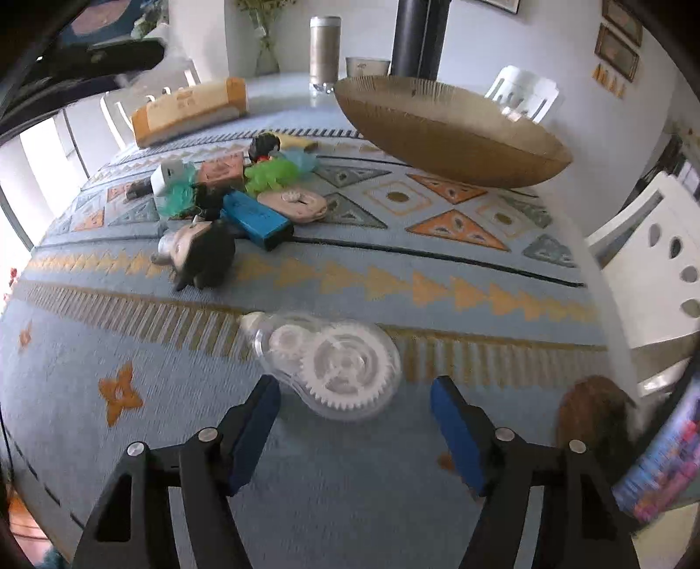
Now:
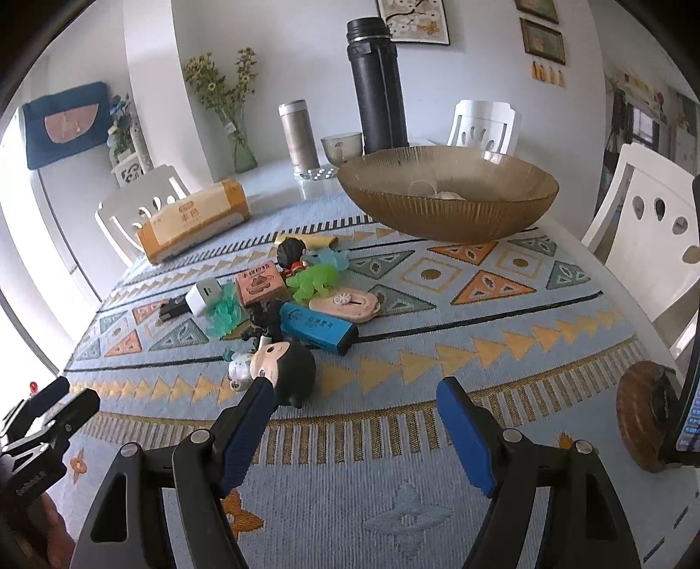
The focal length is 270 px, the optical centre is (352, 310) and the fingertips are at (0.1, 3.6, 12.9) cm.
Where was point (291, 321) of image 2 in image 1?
[234, 208]
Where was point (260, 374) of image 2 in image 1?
[176, 249]
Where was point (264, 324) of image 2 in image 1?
[204, 206]
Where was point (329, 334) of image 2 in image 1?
[261, 225]
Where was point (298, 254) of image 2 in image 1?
[268, 149]
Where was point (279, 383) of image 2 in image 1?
[187, 260]
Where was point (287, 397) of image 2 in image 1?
[192, 276]
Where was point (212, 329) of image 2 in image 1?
[165, 209]
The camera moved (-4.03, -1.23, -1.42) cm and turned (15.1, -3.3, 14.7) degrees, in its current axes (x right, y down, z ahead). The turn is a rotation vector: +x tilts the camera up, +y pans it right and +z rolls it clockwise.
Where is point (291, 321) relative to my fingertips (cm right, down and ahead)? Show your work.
Same point in image 1: (234, 208)
Lens distortion: too large to triangulate
Depth ≈ 20.5 cm
Right of the camera ≈ -4.8 cm
Down from the camera ≈ 0.8 cm
From the fingertips = (right, down, depth) − fingertips = (-4.8, 0.8, 20.5) − (0.1, 3.6, 12.9) = (-4.9, -2.8, 7.6) cm
Is that point where the fingertips would close? no
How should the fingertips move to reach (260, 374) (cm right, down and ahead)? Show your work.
Same point in image 1: (176, 249)
Lens distortion: too large to triangulate
Depth ≈ 14.8 cm
Right of the camera ≈ -5.4 cm
Down from the camera ≈ 3.7 cm
From the fingertips = (right, down, depth) − fingertips = (-5.4, 3.7, 14.8) − (0.1, 3.6, 12.9) = (-5.5, 0.1, 1.9) cm
Is that point where the fingertips would close? no
